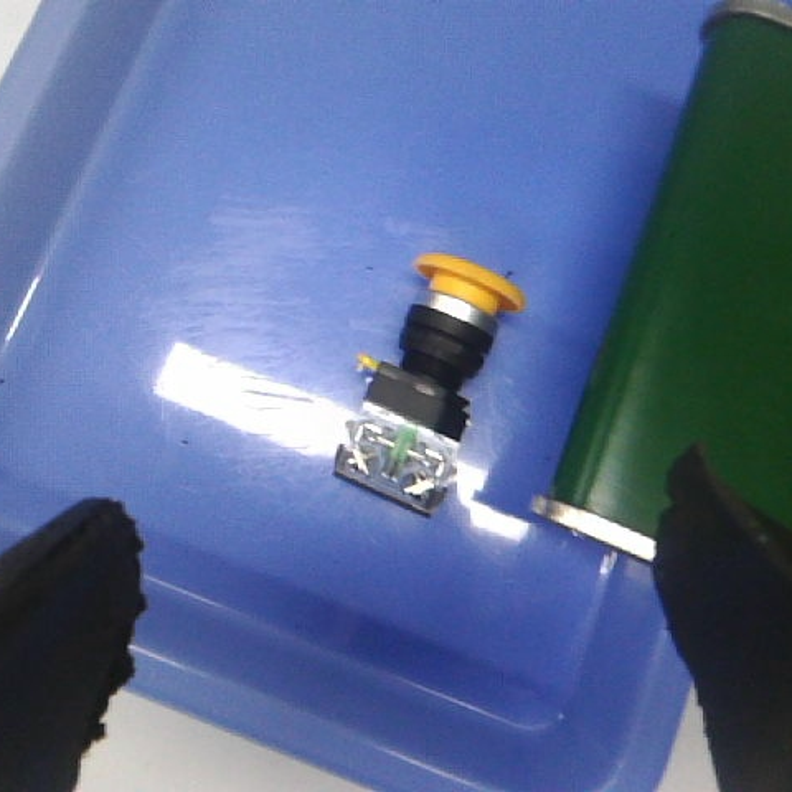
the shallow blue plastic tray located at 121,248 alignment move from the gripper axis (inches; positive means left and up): [3.6, 0.4]
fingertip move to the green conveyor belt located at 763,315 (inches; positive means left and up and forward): [-3.7, 0.4, 4.0]
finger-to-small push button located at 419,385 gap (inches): 5.3
